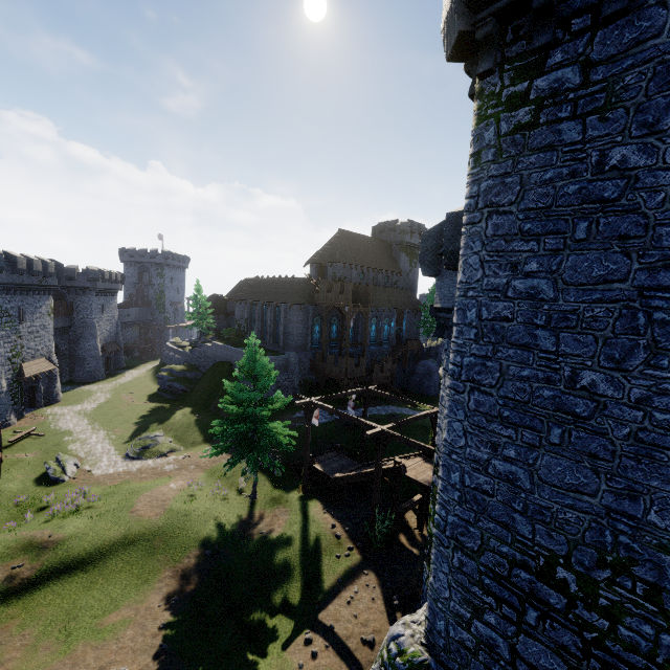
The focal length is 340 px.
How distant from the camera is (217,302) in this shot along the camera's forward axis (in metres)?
58.6

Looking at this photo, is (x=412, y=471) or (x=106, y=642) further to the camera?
(x=412, y=471)

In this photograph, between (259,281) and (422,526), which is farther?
(259,281)

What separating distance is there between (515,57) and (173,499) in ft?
85.9

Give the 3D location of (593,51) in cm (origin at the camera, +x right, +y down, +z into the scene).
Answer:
(424, -466, 551)

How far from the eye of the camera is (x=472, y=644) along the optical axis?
7266 millimetres

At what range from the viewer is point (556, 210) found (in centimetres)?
594

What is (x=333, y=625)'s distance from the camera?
14.0 meters

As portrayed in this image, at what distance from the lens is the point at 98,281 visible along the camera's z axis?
50969mm

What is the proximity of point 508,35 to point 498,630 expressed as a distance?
11.8 metres

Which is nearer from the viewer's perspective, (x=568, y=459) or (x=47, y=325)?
(x=568, y=459)

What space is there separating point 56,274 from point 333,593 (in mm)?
46360

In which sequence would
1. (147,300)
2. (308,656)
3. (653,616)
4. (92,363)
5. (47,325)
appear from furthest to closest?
(147,300) > (92,363) > (47,325) > (308,656) > (653,616)

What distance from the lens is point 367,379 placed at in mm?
41656

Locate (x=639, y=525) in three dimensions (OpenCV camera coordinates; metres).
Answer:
(4.76, 2.97, 5.24)

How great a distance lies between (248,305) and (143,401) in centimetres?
1845

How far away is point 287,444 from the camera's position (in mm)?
28750

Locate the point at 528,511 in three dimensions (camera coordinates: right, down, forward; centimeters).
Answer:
(369, 337, 639)

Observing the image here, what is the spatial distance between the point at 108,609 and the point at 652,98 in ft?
78.6

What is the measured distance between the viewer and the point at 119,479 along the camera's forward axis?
82.8ft

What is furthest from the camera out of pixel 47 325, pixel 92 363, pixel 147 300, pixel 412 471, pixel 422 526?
pixel 147 300

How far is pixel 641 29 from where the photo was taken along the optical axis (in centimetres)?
508

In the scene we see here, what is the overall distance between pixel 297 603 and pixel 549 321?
54.2ft
